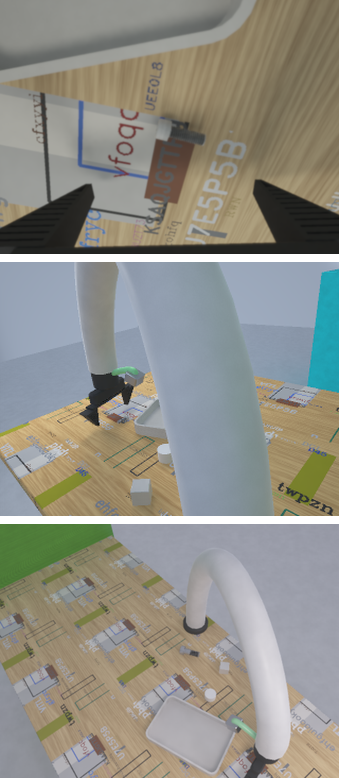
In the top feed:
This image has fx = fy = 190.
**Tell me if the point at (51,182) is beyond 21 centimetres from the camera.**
no

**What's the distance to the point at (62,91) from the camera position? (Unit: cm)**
approx. 11.5 centimetres

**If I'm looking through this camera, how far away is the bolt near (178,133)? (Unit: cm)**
approx. 11.4 centimetres

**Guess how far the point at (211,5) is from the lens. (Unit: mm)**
approx. 93 millimetres

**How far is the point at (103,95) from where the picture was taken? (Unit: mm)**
approx. 115 millimetres

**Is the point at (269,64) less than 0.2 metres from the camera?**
yes

